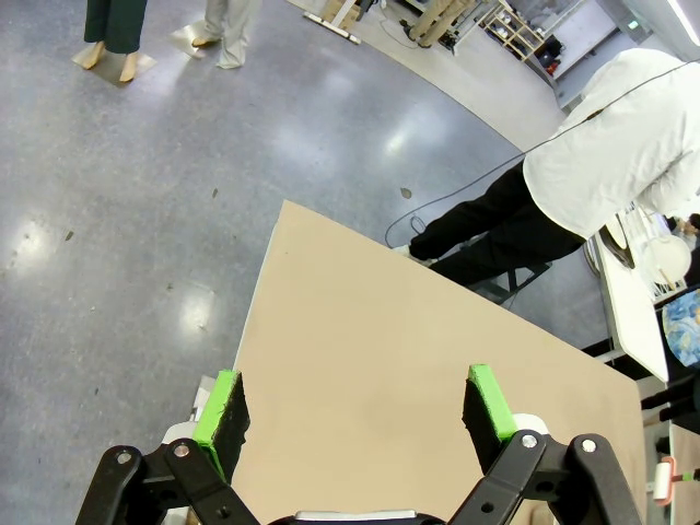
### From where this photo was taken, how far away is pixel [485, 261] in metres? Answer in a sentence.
By my estimate, pixel [485, 261] is 1.24 m from the camera.

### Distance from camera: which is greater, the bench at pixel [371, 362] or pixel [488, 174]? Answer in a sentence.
When the bench at pixel [371, 362] and pixel [488, 174] are compared by camera distance, the farther is pixel [488, 174].

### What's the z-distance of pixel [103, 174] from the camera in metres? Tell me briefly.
From the lens, pixel [103, 174] is about 1.24 m away.

